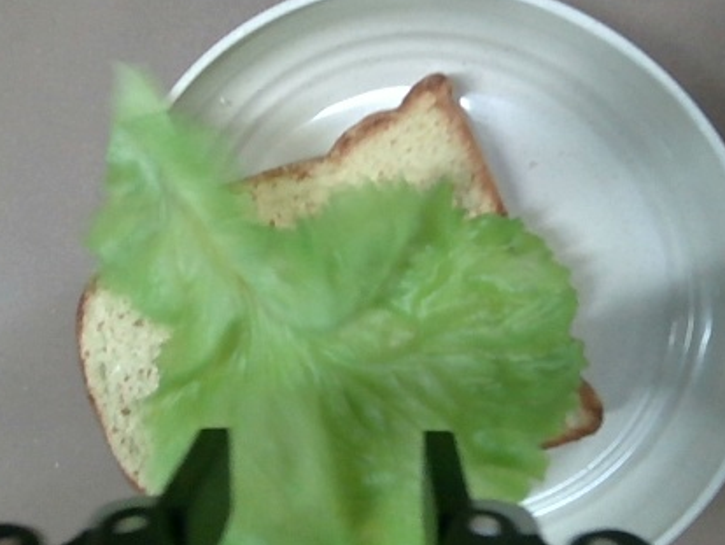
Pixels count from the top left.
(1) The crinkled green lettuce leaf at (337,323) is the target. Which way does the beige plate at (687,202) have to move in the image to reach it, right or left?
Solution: left
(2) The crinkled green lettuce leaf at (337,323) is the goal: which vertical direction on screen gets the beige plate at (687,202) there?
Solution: down
